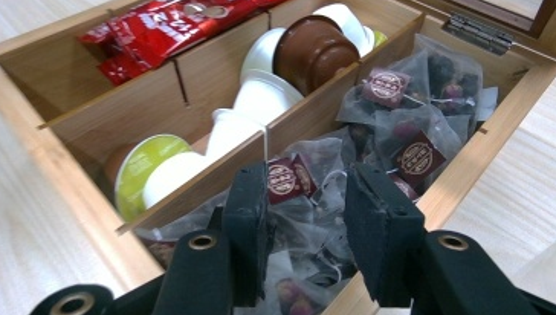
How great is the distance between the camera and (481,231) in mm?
202

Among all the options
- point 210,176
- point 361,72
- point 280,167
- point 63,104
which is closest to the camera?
point 210,176

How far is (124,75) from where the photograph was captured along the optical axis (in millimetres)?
190

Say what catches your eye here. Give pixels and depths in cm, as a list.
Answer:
- tea bag (295, 185): 15.7 cm

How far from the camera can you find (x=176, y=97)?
191 millimetres

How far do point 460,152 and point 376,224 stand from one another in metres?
0.089

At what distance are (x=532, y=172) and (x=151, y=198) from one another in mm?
248

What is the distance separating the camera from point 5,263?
183mm

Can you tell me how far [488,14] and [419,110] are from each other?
0.268 ft

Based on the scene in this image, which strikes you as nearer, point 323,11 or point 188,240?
point 188,240

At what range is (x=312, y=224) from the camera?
0.149 meters

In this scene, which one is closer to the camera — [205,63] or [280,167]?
[280,167]

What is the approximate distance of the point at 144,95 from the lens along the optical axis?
0.570 ft

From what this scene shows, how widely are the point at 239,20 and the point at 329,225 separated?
130 mm

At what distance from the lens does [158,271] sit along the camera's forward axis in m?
0.108

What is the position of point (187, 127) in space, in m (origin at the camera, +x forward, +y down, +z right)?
(0.211, -0.019, -0.058)

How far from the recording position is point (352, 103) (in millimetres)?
183

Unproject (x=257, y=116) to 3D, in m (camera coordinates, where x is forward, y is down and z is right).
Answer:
(0.191, -0.023, -0.012)
